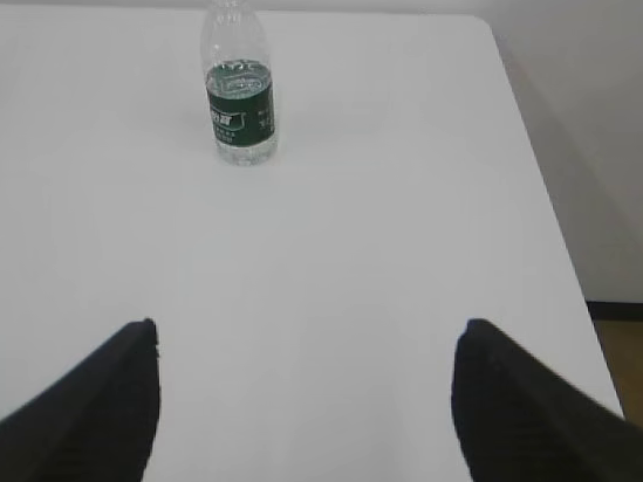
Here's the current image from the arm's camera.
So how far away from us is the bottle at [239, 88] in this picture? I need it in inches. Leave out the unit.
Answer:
18.6
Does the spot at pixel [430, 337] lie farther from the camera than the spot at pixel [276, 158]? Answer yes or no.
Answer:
no
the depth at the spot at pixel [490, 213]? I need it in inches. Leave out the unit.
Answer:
20.0
